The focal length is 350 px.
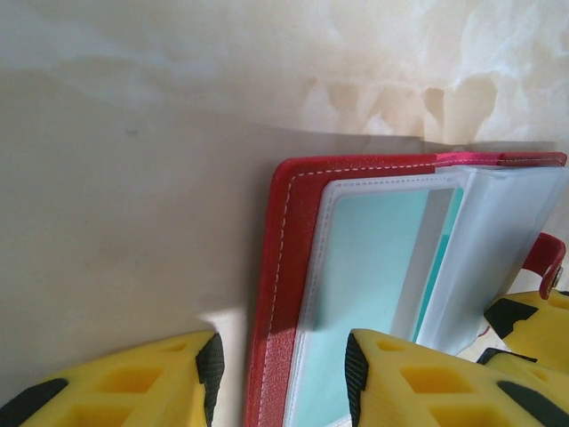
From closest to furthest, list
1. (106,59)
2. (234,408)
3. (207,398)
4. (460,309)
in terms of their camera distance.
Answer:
(106,59) < (207,398) < (234,408) < (460,309)

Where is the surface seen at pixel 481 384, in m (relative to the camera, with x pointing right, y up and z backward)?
(0.036, -0.030, -0.062)

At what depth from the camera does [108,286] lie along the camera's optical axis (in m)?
0.070

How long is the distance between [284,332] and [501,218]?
99 millimetres

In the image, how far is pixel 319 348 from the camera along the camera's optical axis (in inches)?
4.03

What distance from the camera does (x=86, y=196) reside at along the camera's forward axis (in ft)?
0.203

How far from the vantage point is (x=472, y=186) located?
0.116 metres

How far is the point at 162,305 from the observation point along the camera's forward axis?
79mm

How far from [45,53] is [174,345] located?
0.061 metres

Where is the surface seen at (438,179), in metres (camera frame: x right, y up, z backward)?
(0.048, 0.011, -0.104)

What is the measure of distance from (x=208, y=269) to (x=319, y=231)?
0.091 ft

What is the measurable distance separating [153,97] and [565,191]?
22.5 cm

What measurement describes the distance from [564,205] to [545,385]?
5.04 inches

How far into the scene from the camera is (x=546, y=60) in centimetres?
13.0

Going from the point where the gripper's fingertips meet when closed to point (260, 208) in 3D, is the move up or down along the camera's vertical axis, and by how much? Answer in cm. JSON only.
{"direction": "up", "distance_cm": 3.6}

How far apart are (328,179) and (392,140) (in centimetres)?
3.0

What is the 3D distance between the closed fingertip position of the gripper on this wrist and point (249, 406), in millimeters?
24

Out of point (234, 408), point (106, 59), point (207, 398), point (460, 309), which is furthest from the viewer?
point (460, 309)

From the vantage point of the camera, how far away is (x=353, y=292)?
101mm

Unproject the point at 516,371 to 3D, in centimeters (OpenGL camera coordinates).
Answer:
(8.5, -5.5, -12.4)

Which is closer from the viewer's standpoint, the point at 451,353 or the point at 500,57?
the point at 500,57

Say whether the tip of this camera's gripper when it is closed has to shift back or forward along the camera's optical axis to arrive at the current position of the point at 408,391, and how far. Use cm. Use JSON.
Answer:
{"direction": "back", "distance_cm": 3.4}

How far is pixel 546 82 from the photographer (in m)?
0.135

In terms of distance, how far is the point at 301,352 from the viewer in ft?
0.324

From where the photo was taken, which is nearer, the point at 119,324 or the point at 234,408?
the point at 119,324

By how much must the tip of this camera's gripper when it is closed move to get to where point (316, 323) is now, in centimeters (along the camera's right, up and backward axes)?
(1.0, 0.5, -0.3)

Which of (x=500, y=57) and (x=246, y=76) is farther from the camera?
(x=500, y=57)
